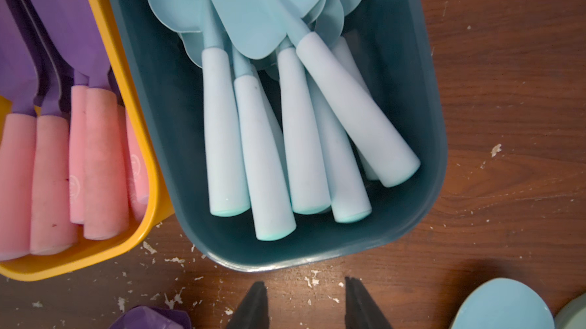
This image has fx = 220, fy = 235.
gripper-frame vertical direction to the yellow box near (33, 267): down
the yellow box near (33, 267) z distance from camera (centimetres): 16.3
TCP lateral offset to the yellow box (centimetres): 19.3 to the left
